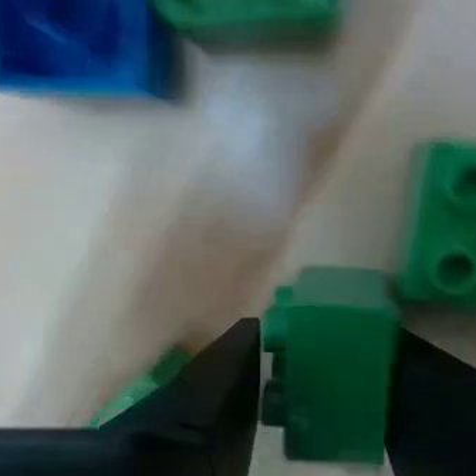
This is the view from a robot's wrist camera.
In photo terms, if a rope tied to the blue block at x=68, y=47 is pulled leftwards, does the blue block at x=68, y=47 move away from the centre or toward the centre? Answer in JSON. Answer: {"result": "away from the centre"}
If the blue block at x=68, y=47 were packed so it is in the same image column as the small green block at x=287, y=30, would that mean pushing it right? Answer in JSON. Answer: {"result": "yes"}
